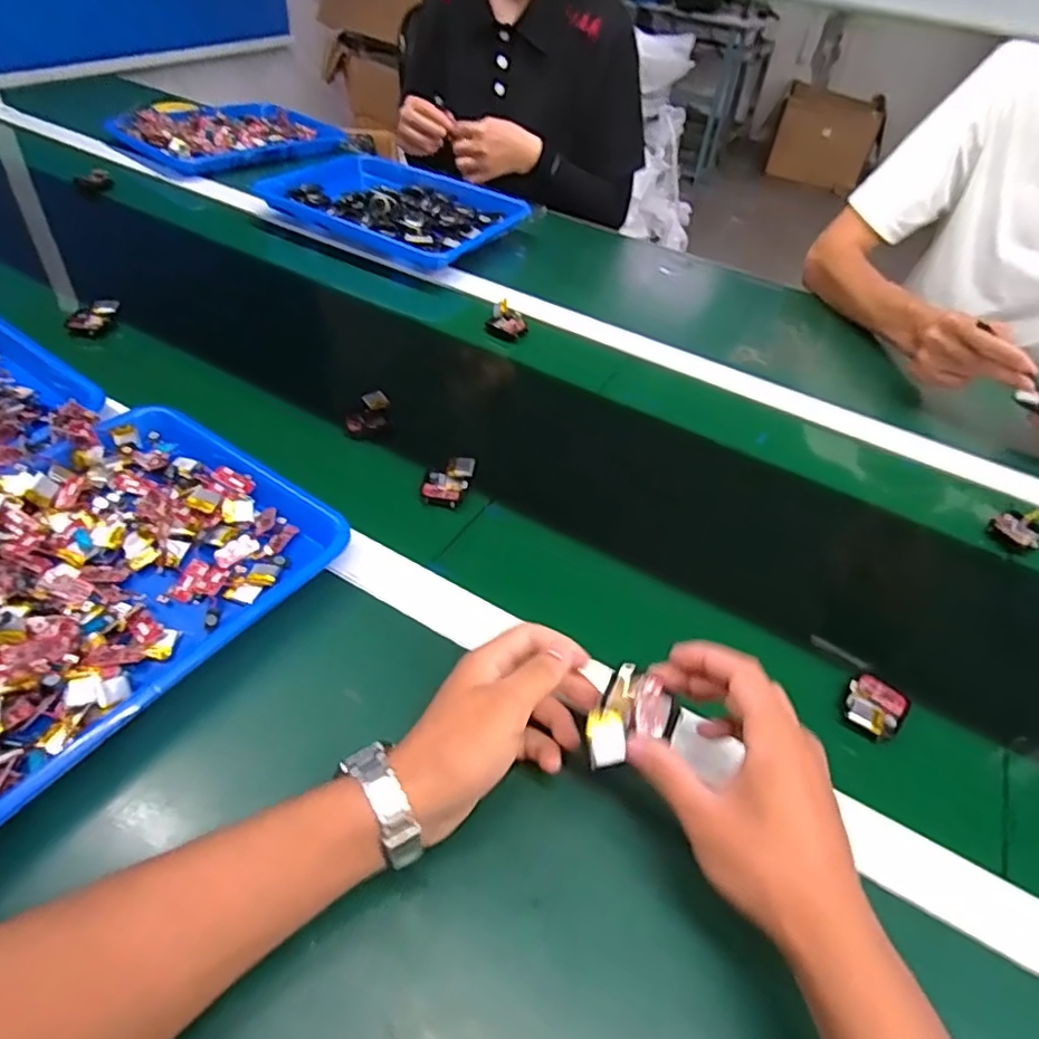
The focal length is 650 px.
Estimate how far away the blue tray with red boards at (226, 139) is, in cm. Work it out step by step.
Opposite edges: (109, 136), (346, 136)
Actual size ≈ 41.1 cm
Apparent size = 346 - 109 = 237 px
Depth = focal length × actual size / apparent size = 650 × 41.1 / 237 = 112.7 cm
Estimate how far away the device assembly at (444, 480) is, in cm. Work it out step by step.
Opposite edges: (421, 483), (470, 483)
Actual size ≈ 4.1 cm
Apparent size = 470 - 421 = 49 px
Depth = focal length × actual size / apparent size = 650 × 4.1 / 49 = 54.4 cm
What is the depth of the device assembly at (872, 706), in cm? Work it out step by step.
Opposite edges: (846, 686), (903, 722)
Actual size ≈ 4.6 cm
Apparent size = √((903 - 846)² + (722 - 686)²) = 67 px
Depth = focal length × actual size / apparent size = 650 × 4.6 / 67 = 44.6 cm
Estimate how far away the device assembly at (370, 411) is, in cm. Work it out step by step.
Opposite edges: (367, 392), (367, 438)
Actual size ≈ 4.4 cm
Apparent size = 438 - 392 = 46 px
Depth = focal length × actual size / apparent size = 650 × 4.4 / 46 = 62.2 cm
